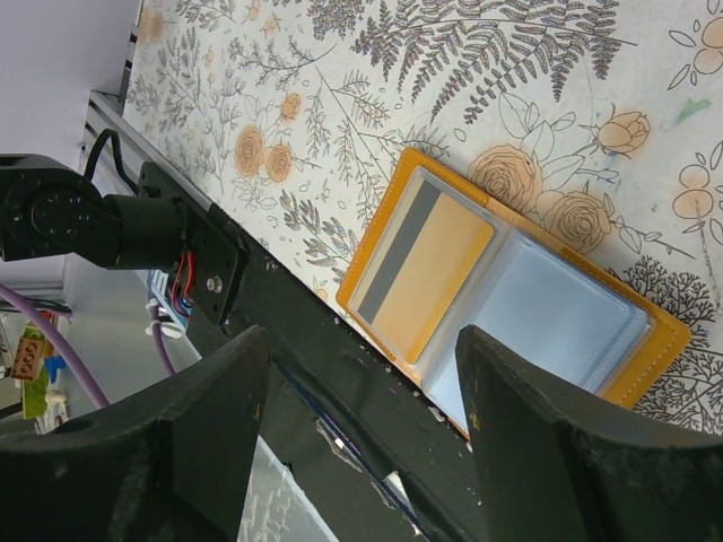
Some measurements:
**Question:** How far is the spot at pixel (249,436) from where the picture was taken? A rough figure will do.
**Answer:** 12 centimeters

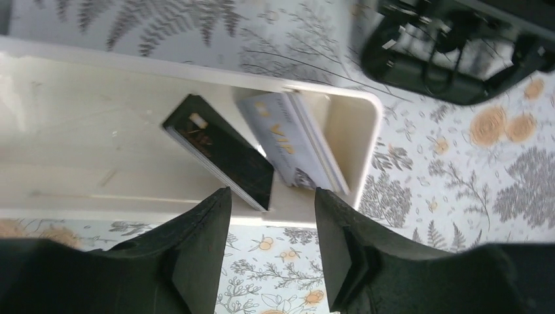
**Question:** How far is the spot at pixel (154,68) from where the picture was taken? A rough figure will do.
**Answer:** 14 centimeters

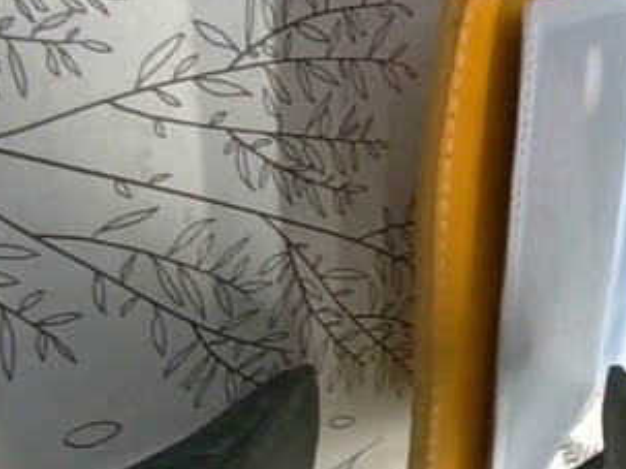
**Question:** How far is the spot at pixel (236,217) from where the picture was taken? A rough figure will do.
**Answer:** 14 centimeters

